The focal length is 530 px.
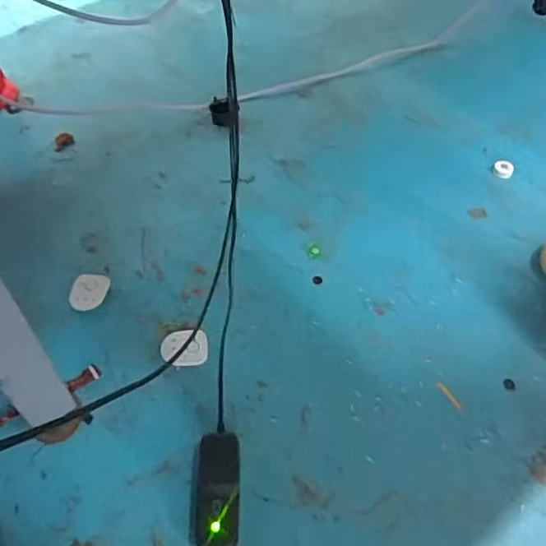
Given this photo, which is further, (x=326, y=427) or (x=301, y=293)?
(x=301, y=293)

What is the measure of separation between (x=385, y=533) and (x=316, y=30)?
3.266 feet

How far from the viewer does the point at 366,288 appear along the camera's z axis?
752mm

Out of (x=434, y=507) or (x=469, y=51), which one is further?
(x=469, y=51)

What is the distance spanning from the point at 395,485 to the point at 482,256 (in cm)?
36.0

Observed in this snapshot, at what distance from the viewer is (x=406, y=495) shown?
1.916ft

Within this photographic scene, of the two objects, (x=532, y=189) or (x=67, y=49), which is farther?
(x=67, y=49)

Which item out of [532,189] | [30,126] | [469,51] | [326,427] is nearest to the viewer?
[326,427]

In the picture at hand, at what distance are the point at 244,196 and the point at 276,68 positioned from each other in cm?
35.9

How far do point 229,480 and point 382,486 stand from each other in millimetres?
171

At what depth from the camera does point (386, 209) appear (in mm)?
837

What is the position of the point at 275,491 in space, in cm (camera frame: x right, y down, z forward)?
(0.2, 24.0, 58.8)

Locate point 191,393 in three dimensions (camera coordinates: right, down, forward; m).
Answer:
(-0.100, 0.147, 0.654)

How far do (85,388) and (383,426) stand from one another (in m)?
0.36

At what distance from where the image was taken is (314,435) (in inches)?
24.57

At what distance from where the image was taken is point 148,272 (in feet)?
2.53

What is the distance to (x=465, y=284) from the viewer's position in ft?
2.45

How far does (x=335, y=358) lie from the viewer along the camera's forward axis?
686 millimetres

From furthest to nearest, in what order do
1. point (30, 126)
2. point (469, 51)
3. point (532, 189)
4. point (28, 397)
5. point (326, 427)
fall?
point (469, 51)
point (30, 126)
point (532, 189)
point (326, 427)
point (28, 397)

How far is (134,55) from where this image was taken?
3.728ft

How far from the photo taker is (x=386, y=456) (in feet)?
1.99

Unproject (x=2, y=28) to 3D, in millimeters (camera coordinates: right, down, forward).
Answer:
(-647, -584, 1276)

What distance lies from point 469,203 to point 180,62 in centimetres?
66.4
